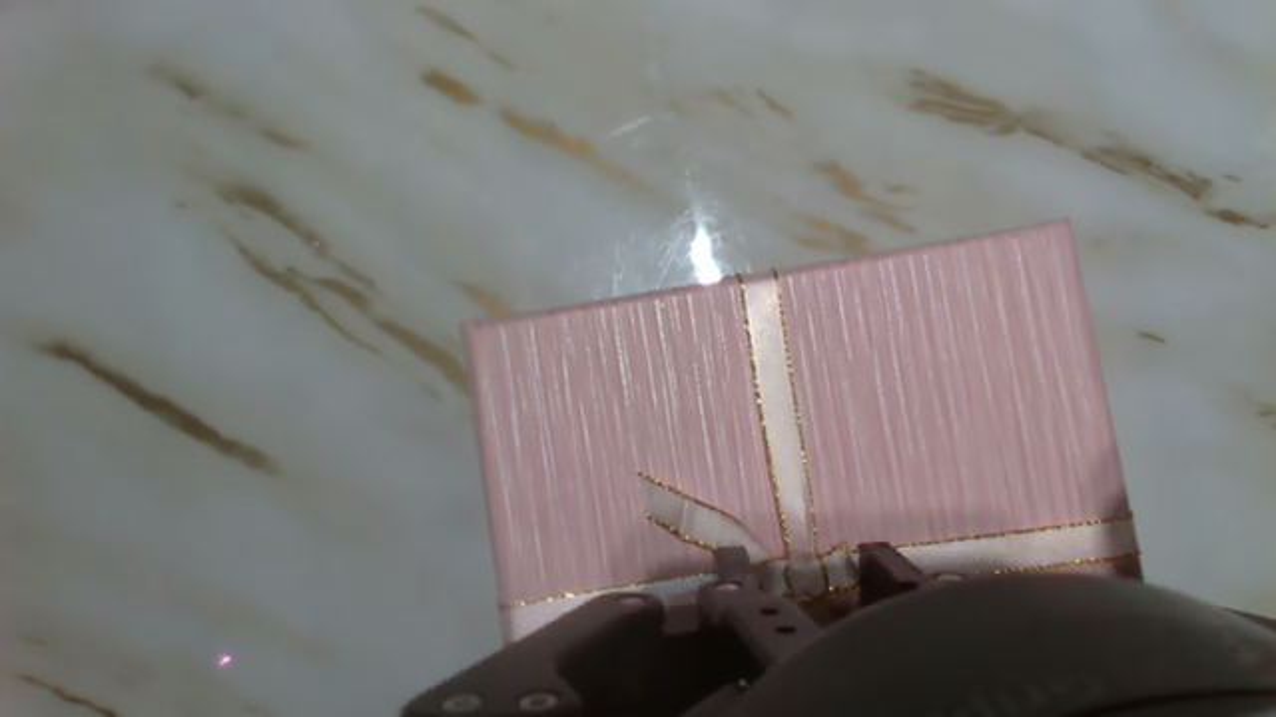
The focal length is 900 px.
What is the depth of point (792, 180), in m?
0.296
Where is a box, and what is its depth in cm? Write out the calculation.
Location: (638, 417)
Edges: (486, 490), (1103, 397)
Size in pixels = √((1103 − 486)² + (490 − 397)²) = 624 px
True size ≈ 11.8 cm
Depth = focal length × true size / size in pixels = 900 × 11.8 / 624 = 17.0 cm
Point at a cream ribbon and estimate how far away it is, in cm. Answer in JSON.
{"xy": [768, 379], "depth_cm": 17.3}
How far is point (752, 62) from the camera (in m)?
0.299
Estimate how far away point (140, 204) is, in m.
0.300
